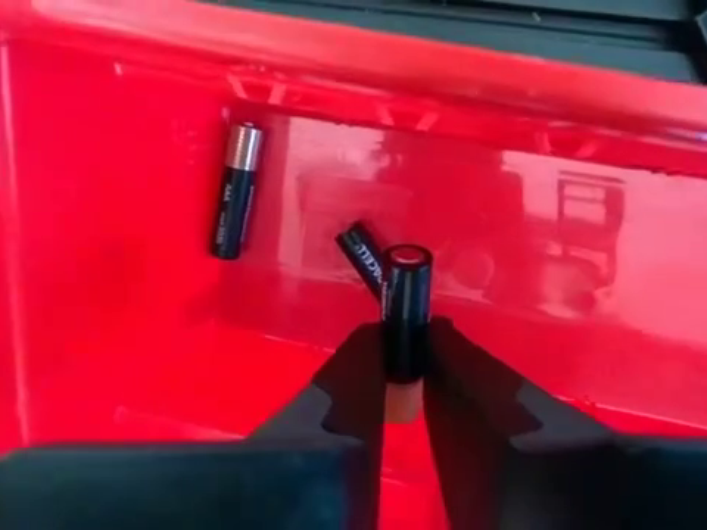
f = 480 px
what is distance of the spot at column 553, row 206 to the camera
0.144 metres
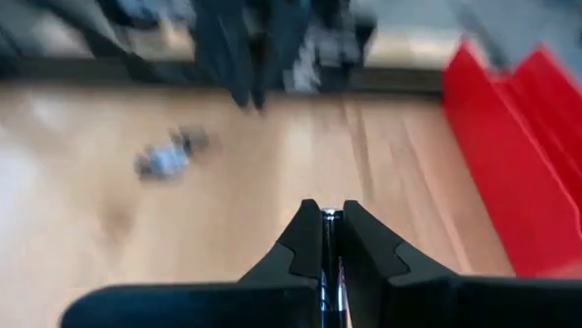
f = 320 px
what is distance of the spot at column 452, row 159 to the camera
0.394 metres
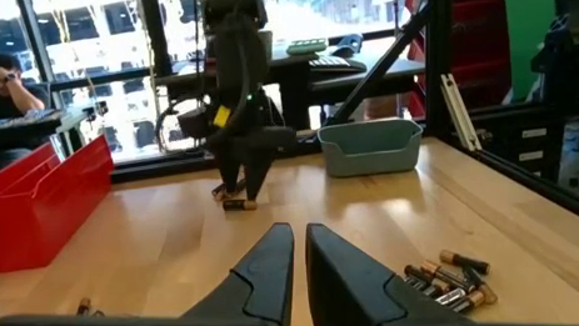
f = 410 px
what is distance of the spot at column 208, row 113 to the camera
0.477 metres
